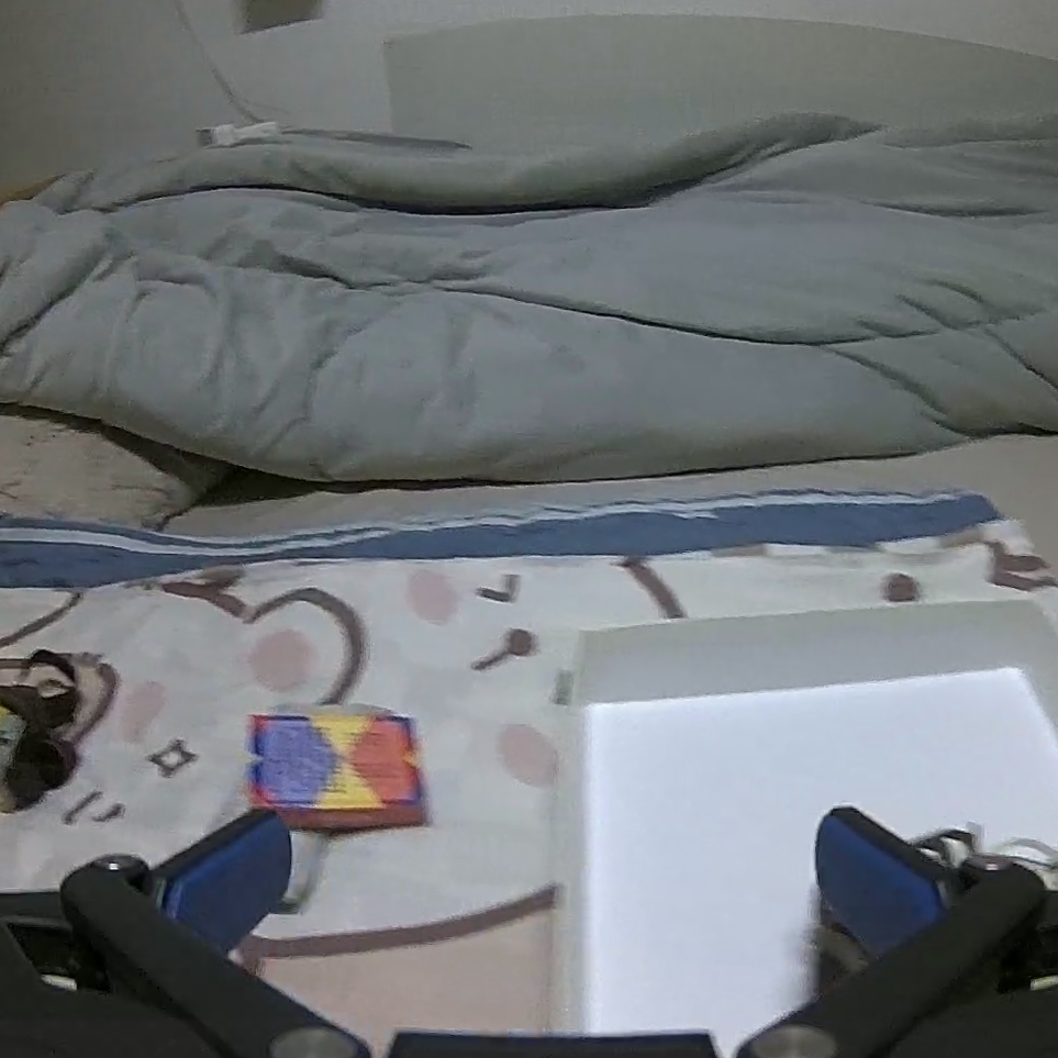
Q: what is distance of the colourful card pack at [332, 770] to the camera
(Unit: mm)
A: 395 mm.
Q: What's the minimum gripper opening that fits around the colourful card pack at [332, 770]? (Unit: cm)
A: 8.8 cm.
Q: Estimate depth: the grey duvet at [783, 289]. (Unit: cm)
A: 66.3 cm.
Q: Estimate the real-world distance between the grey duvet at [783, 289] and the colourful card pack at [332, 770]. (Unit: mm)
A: 548 mm.
